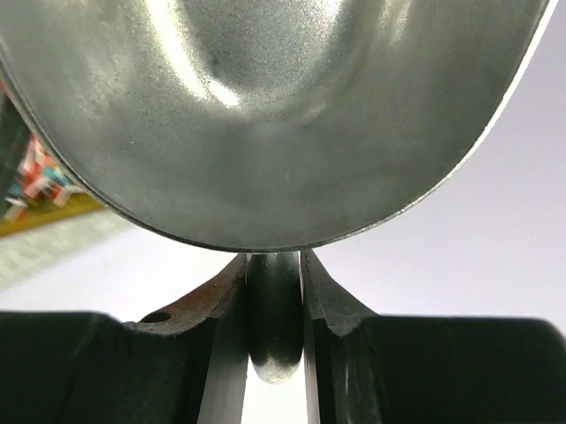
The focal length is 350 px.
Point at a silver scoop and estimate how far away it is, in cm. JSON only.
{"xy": [250, 125], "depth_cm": 12.0}
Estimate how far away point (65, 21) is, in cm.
8.3
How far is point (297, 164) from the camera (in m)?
0.12
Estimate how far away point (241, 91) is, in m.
0.12
